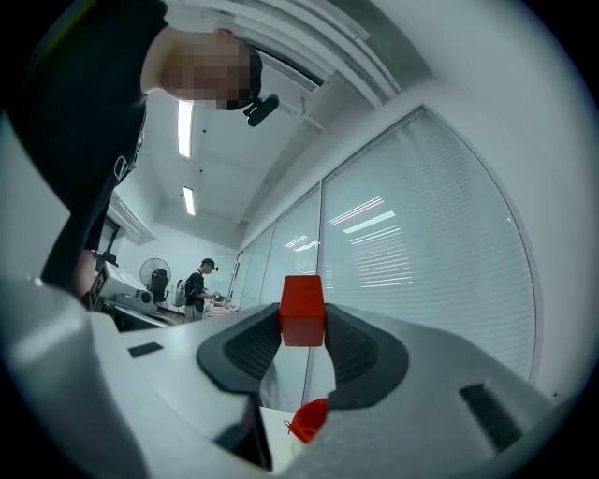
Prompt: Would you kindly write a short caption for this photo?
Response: A gripper holds a small red block in a bright room while two people stand nearby.

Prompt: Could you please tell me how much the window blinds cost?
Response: I'm sorry, but the price of the blinds can't be determined from the photo.

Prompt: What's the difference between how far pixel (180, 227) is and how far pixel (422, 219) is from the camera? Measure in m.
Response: about 3.30 metres

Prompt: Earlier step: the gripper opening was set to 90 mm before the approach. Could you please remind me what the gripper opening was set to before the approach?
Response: 90 mm

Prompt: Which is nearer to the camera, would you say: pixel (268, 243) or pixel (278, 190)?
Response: pixel (268, 243)

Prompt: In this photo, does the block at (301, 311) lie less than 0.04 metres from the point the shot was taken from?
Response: nope

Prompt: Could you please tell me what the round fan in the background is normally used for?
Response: Moving air to cool people

